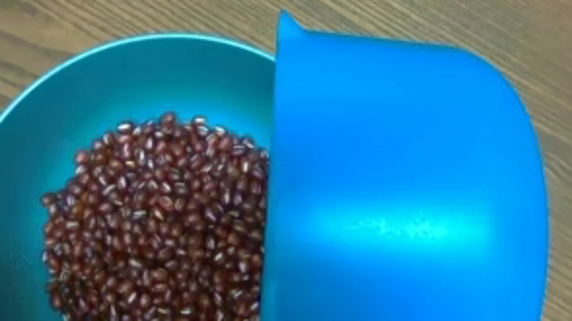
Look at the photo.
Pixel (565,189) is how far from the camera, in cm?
37.6
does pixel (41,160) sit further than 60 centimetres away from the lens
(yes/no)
No
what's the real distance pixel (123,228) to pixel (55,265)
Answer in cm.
3.5
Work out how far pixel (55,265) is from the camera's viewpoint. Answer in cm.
27.5
